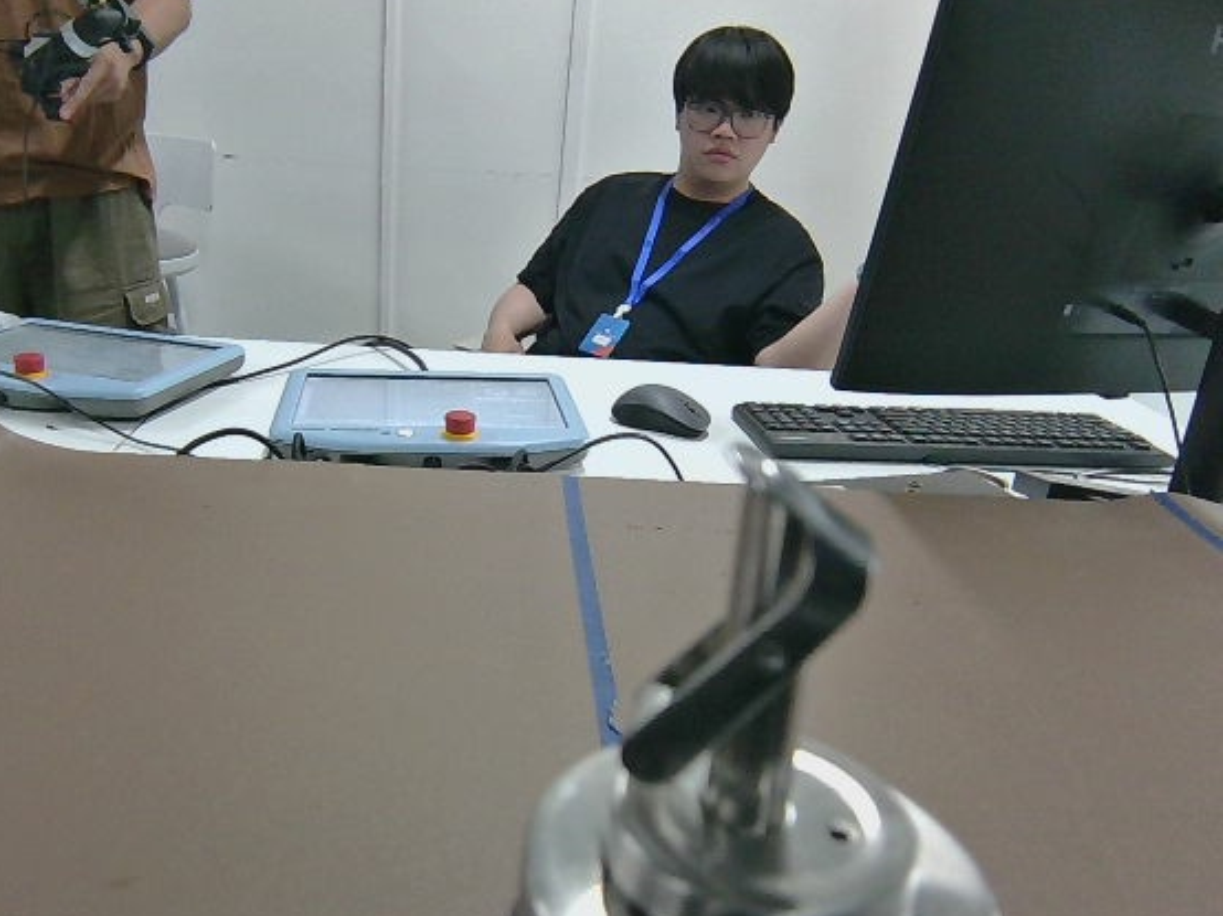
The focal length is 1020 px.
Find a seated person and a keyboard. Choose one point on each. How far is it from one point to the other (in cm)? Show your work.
Seated person: pixel (694, 252), depth ≈ 173.9 cm
Keyboard: pixel (945, 433), depth ≈ 107.6 cm
Difference in the image plane ≈ 38.4 cm
Depth difference = 173.9 - 107.6 = 66.3 cm
Total distance = √(difference in the image plane² + depth difference²) = √(38.4² + 66.3²) = 76.6 cm
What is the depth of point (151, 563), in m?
0.517
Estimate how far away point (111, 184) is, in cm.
160.3
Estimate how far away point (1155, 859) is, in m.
0.365
